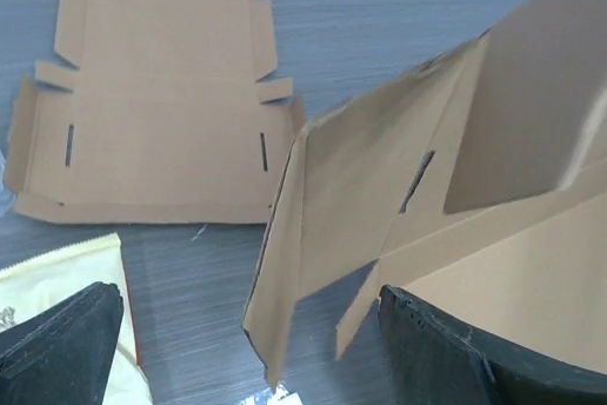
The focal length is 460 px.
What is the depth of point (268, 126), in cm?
50.9
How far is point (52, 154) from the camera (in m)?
0.445
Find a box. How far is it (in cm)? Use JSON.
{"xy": [166, 126], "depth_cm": 48.3}
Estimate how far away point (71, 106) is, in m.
0.470
